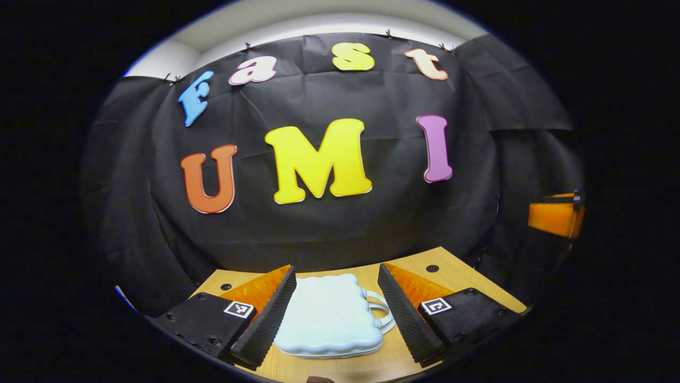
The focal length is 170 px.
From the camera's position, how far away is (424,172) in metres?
0.576

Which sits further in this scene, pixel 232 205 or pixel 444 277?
pixel 232 205

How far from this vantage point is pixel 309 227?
1.909 ft

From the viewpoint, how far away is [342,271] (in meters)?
0.612

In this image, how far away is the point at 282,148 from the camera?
0.534 meters

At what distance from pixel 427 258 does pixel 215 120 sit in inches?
43.68

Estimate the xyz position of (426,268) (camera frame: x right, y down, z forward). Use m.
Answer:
(0.336, 0.328, 0.526)

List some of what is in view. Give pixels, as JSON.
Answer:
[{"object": "wooden tabletop", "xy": [408, 356]}, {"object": "pale suitcase", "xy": [326, 317]}]

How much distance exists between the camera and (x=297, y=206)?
0.568m

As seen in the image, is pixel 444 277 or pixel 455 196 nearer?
pixel 444 277

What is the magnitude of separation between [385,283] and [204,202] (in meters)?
0.728

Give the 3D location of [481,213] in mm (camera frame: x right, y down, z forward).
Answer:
(708, 112, 615)

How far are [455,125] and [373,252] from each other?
2.355 ft

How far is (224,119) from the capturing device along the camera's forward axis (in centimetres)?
50.8

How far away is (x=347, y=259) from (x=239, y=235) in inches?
17.67

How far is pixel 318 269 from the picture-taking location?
62.8 centimetres

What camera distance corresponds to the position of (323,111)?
0.530 m
